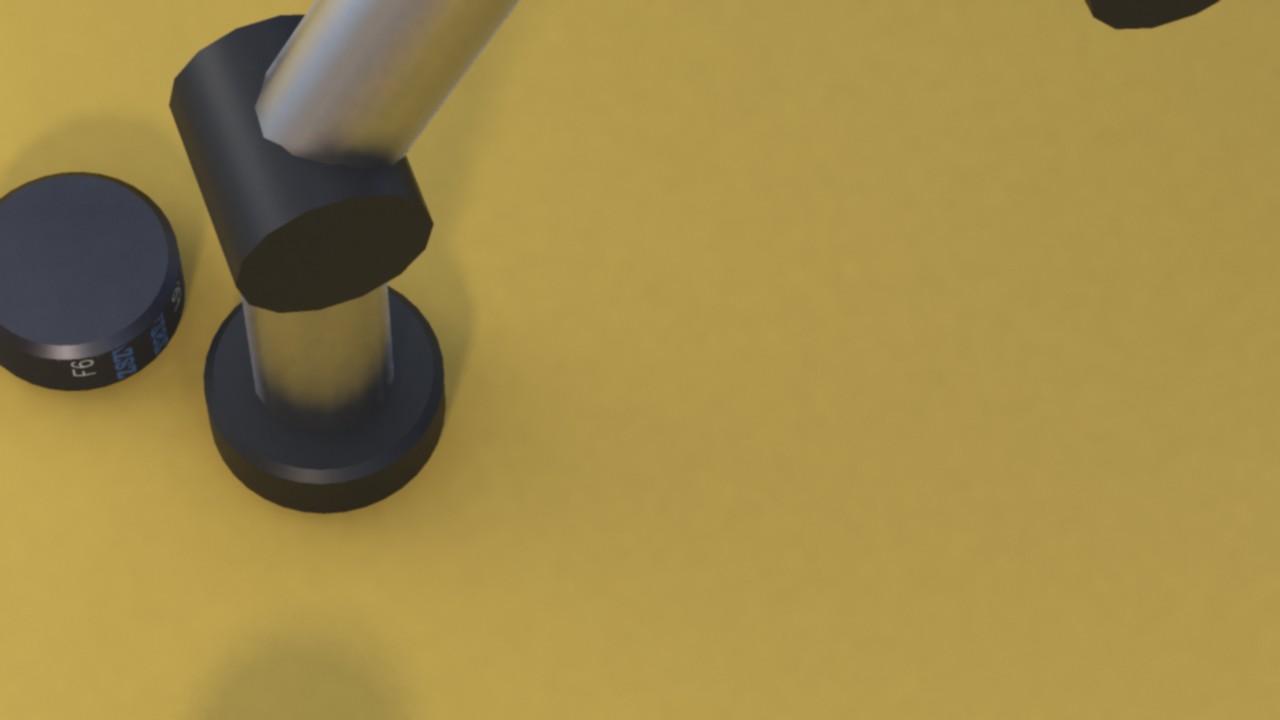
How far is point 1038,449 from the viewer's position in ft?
4.477

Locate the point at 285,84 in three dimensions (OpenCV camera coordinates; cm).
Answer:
(-11.9, -9.2, 114.8)

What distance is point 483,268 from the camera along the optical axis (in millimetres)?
1395

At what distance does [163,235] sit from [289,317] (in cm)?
13.9

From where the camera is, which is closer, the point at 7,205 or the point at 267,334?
the point at 267,334

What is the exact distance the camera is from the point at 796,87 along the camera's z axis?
4.724 ft

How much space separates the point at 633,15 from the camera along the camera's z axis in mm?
1454

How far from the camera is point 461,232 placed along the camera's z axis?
1.403m

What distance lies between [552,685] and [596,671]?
0.018m

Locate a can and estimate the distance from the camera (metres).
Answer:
(85, 281), 1.347 metres

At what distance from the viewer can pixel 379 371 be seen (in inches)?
51.24

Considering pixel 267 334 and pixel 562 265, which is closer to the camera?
pixel 267 334

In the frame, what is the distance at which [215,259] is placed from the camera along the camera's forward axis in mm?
1393

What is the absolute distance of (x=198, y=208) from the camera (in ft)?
4.607

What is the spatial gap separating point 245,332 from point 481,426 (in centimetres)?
10.1

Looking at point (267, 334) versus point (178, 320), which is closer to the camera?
point (267, 334)

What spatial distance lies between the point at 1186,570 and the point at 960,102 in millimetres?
228

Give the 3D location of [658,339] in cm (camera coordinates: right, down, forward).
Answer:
(0.7, -0.8, 138.2)
